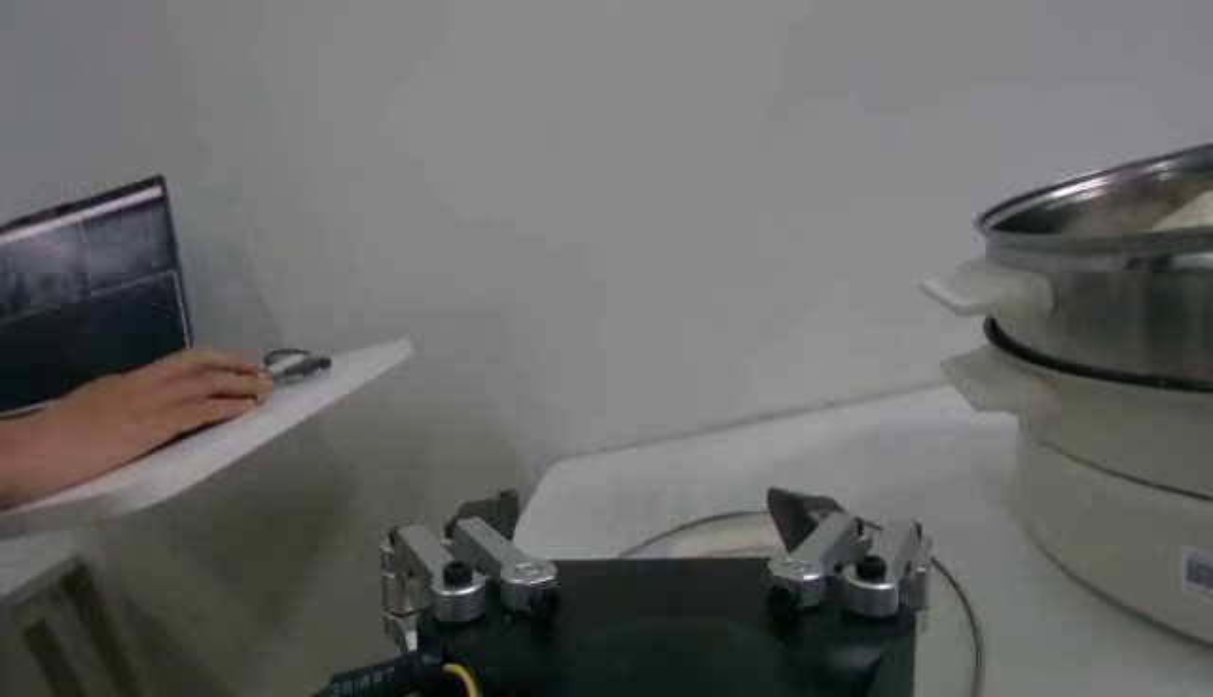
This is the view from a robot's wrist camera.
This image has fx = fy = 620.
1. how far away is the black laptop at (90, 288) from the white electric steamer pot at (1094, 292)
97.3 cm
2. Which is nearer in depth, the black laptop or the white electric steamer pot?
the white electric steamer pot
